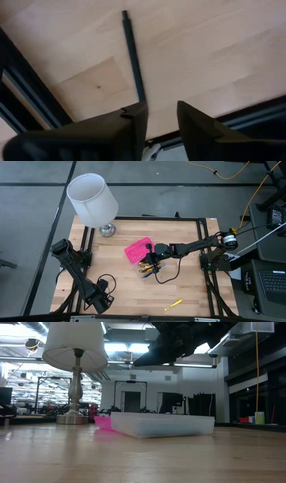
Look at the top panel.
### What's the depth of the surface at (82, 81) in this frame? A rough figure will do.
Approximately 0.20 meters.

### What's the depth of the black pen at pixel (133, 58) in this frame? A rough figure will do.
Approximately 0.18 meters.

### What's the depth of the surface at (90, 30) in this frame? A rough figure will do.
Approximately 0.17 meters.

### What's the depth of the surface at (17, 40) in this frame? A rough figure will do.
Approximately 0.18 meters.

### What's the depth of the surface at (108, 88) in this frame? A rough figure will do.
Approximately 0.20 meters.

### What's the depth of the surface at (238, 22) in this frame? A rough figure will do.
Approximately 0.16 meters.

